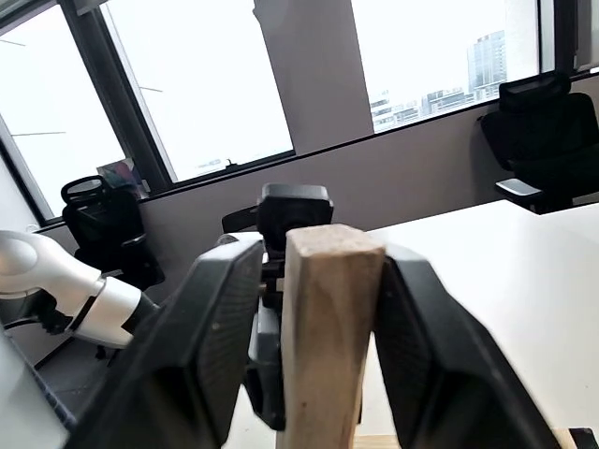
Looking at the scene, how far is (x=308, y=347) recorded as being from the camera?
8.2 cm

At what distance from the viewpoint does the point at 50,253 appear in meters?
0.299

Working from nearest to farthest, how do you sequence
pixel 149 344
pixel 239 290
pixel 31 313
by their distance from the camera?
pixel 149 344, pixel 239 290, pixel 31 313

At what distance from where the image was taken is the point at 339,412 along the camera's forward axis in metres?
0.091

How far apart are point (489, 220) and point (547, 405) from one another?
1.679 feet

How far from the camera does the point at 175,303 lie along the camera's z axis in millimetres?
66

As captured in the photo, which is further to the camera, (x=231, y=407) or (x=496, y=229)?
(x=496, y=229)

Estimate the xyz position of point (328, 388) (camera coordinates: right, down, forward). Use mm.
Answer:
(7, 46, 88)

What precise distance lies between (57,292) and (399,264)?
0.367 m

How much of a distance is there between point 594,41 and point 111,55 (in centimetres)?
274.0

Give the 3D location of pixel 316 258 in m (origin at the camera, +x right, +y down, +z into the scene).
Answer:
(0.003, 0.005, 0.073)

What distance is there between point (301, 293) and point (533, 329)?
1.475 ft

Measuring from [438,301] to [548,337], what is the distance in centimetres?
43.1

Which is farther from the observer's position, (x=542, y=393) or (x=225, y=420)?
(x=542, y=393)

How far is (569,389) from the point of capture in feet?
0.984

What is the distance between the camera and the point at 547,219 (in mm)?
643

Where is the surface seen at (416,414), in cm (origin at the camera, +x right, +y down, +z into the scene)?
(2.4, 3.8, 6.2)

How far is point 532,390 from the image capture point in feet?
1.023

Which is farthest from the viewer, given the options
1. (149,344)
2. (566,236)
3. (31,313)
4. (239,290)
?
(566,236)

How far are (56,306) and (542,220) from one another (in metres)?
0.878

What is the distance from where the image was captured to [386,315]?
7.7 centimetres

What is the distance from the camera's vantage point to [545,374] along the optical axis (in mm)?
323

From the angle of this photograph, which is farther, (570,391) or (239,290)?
(570,391)
